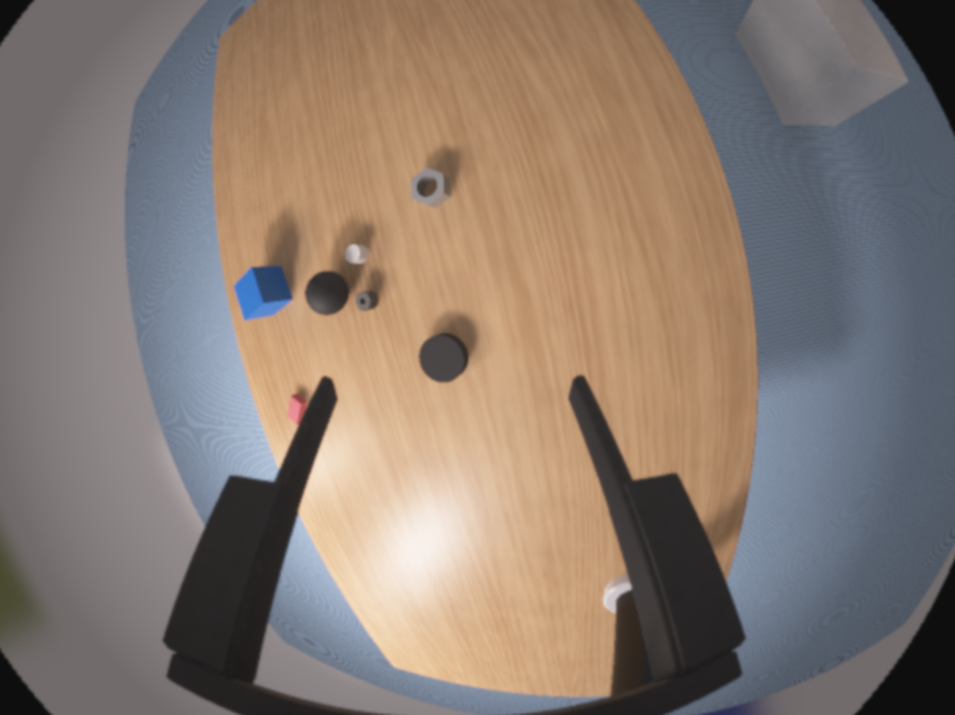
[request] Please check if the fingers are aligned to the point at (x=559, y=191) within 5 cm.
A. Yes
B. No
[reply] B. No
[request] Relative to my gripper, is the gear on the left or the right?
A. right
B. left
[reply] B. left
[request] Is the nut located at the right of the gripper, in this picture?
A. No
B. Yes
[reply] A. No
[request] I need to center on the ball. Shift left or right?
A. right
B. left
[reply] B. left
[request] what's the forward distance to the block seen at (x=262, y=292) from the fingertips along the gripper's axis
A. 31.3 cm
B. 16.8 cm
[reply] A. 31.3 cm
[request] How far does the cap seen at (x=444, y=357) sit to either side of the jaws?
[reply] left by 0.9 cm
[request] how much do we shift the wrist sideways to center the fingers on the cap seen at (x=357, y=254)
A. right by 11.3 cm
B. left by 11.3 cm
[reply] B. left by 11.3 cm
